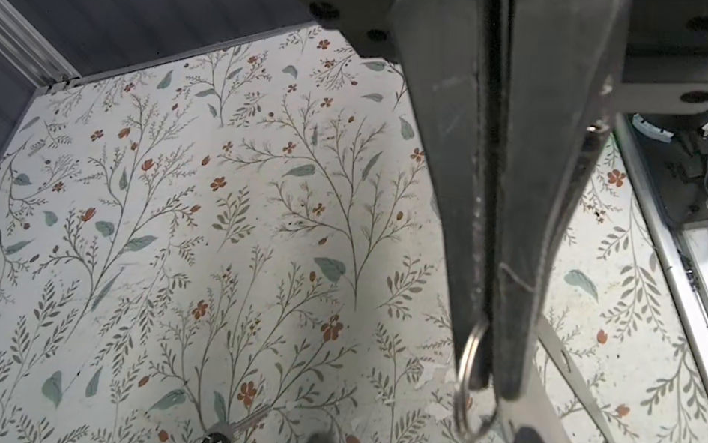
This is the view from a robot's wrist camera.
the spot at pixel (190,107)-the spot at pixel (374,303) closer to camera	The spot at pixel (374,303)
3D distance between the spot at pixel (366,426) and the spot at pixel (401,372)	4.1 centimeters
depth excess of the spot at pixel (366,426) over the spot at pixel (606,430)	6.2 centimeters
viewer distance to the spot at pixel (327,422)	37.7 centimeters
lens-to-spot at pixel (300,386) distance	39.8 centimeters
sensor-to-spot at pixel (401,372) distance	37.4 centimeters
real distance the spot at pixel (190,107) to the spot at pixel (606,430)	52.8 centimeters
